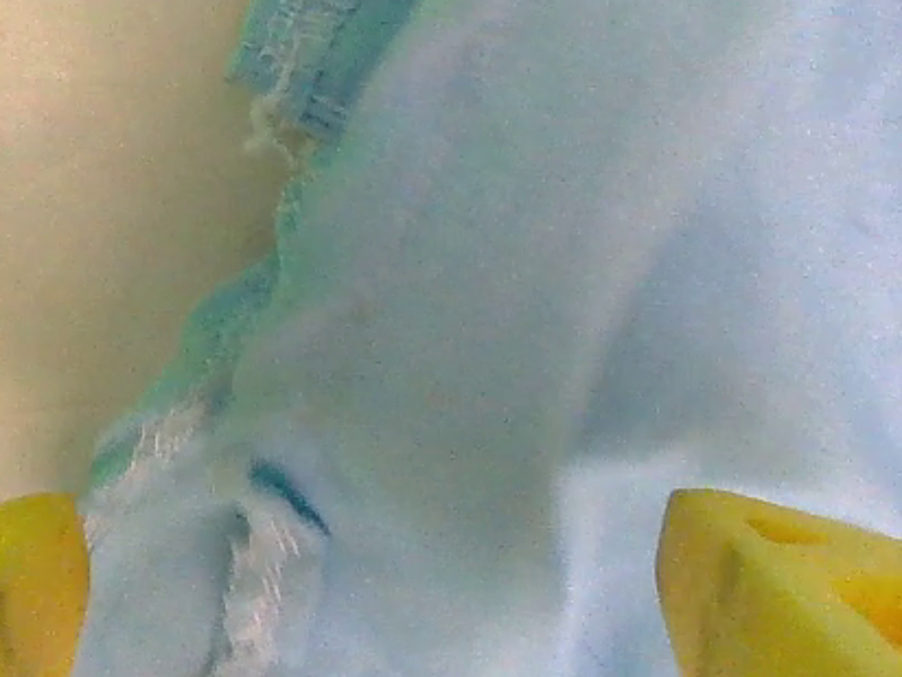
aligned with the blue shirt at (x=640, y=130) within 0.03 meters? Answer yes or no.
No
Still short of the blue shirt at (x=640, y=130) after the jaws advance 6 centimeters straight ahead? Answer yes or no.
No
